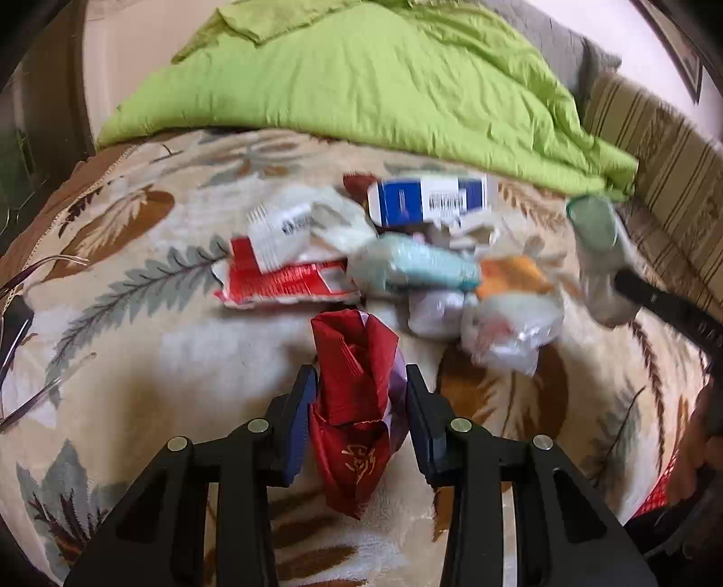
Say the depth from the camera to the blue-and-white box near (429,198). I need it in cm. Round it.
The blue-and-white box near (429,198) sits about 21 cm away.

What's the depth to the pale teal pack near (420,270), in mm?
147 mm.

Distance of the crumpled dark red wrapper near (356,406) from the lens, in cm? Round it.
10 cm or so.

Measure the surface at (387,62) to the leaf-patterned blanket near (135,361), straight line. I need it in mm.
About 563 mm.

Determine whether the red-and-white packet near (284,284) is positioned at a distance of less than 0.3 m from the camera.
Yes.

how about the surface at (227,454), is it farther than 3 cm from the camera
Yes.

